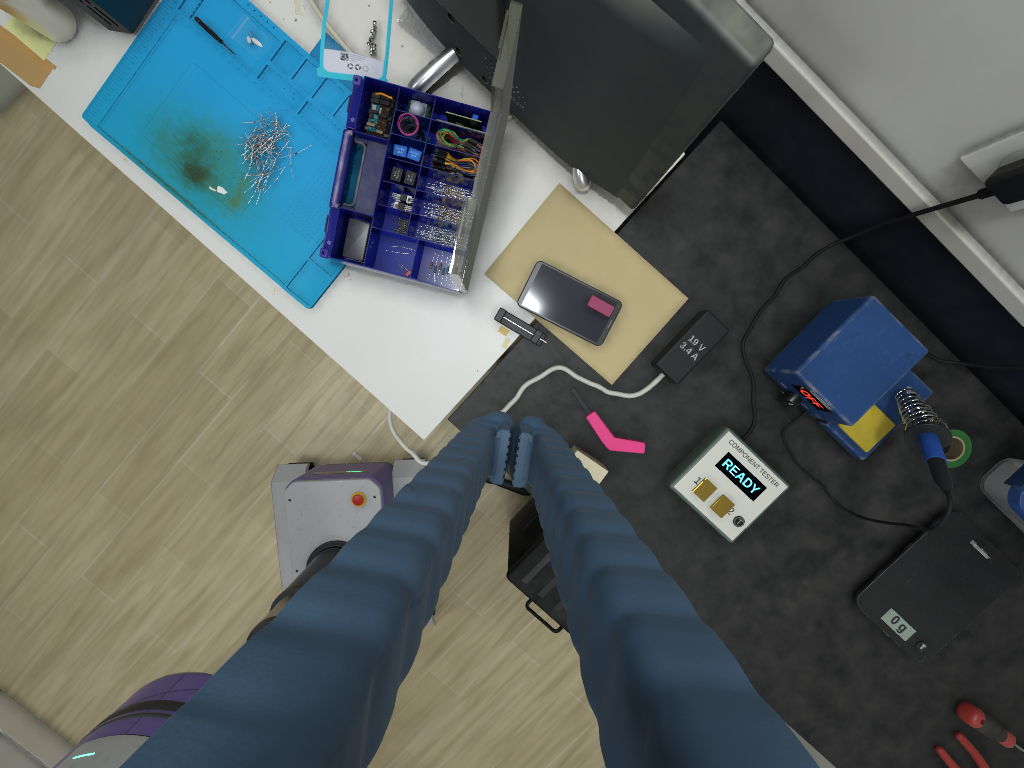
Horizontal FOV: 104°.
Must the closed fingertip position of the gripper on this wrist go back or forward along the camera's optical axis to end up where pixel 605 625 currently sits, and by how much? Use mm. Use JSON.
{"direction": "back", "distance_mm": 204}

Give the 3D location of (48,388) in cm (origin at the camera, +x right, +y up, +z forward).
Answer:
(-165.0, -1.6, 141.9)

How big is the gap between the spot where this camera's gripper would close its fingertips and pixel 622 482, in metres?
0.420

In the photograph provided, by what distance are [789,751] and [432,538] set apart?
0.085 meters

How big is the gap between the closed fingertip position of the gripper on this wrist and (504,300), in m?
0.379

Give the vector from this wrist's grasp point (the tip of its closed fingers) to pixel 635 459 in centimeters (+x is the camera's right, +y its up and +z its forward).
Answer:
(20.3, -7.7, 35.6)

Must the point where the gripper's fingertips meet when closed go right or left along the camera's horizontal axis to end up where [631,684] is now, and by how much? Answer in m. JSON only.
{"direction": "right", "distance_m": 0.023}

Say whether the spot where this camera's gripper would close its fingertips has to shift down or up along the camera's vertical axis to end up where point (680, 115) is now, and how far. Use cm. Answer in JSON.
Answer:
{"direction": "up", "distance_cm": 29.5}

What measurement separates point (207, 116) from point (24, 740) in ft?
7.755

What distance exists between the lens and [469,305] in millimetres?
634

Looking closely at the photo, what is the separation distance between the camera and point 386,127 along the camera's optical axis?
22.80 inches

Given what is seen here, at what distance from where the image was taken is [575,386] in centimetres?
64.5

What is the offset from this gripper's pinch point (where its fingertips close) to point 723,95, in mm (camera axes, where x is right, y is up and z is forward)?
(169, 277, 18)

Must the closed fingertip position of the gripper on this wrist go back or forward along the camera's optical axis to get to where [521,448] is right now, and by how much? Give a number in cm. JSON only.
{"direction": "back", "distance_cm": 3.4}

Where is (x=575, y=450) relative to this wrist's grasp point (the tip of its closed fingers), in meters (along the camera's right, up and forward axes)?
(0.100, -0.057, 0.327)

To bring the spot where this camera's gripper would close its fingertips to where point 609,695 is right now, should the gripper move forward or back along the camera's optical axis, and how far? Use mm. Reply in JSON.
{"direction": "back", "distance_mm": 213}

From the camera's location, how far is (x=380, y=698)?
0.250ft

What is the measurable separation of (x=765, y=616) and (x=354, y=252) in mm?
896

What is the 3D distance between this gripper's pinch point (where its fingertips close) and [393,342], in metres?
0.407

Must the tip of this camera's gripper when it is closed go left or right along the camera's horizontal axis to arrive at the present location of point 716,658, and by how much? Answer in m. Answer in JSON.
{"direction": "right", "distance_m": 0.041}
